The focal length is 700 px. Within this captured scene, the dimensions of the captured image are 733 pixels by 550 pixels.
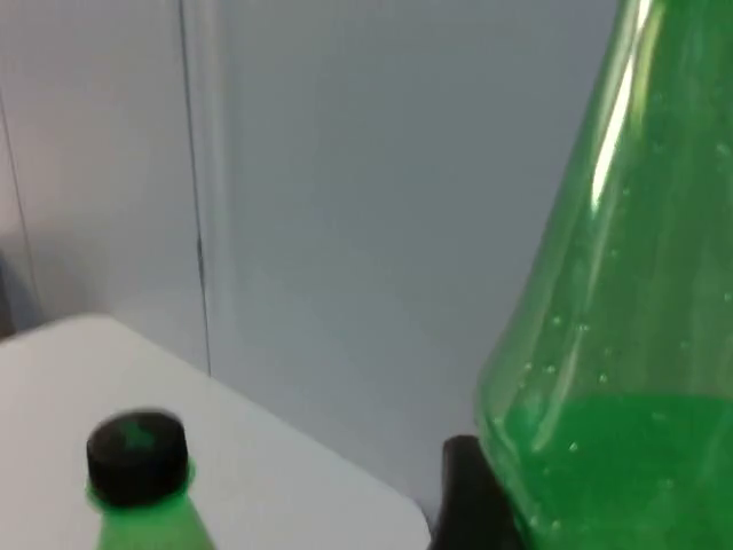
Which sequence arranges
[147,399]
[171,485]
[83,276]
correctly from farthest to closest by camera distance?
[83,276] → [147,399] → [171,485]

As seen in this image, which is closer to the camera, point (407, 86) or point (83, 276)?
point (407, 86)

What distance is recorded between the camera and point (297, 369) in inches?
23.68

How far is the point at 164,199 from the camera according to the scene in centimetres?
66.5

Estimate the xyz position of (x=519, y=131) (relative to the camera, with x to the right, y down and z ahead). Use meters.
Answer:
(0.085, -0.091, 0.389)

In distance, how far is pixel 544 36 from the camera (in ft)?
1.193

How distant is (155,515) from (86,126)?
609 millimetres

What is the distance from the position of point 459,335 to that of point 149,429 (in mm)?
281

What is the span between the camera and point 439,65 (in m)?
0.413

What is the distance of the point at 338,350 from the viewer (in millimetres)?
555

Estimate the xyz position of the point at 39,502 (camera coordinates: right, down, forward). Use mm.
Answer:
(-252, 160, 544)

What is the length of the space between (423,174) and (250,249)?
0.205 metres

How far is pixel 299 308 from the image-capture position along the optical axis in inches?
22.56

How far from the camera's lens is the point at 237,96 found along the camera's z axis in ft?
1.793

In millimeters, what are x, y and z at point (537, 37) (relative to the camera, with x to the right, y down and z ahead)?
(90, -134, 366)

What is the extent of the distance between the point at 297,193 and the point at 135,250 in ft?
0.900

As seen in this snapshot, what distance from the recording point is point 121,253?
75.5cm

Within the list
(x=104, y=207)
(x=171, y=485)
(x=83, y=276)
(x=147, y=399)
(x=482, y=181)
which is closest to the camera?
(x=171, y=485)

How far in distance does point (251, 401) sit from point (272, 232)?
7.36 inches

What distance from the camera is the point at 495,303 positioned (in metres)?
0.436

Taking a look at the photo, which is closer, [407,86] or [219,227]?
[407,86]

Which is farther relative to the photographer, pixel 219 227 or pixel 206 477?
pixel 219 227

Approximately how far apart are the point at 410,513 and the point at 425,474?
0.118 ft
